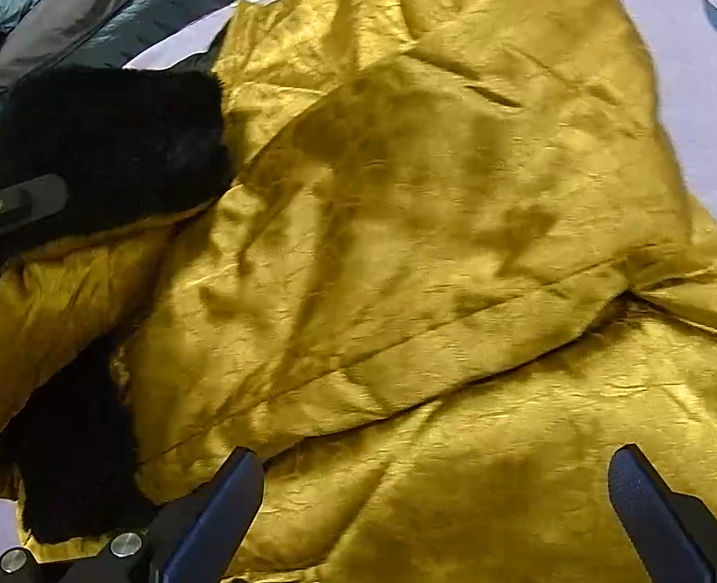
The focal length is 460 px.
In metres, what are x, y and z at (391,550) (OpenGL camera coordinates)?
(0.010, -0.097, -0.152)

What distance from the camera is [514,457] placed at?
0.14 m

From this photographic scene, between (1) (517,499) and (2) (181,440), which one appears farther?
(2) (181,440)

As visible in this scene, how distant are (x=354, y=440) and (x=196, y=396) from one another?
0.07 m

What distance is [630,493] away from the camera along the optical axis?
0.273ft

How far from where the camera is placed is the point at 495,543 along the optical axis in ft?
0.45

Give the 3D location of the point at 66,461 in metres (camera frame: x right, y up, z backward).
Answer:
(-0.157, -0.083, -0.190)

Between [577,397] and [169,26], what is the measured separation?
107.4cm

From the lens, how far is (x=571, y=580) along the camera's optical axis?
120 mm

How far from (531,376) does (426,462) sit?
0.158ft

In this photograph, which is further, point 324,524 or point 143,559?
point 324,524

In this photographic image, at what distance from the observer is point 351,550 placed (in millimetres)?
159

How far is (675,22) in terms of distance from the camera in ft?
0.59

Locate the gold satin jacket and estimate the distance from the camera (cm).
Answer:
(450,258), 15.1 cm

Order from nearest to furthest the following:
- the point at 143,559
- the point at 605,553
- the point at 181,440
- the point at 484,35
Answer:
the point at 143,559
the point at 605,553
the point at 484,35
the point at 181,440

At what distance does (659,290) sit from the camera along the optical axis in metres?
0.14

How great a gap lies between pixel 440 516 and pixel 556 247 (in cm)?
10.3

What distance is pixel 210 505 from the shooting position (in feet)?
0.28
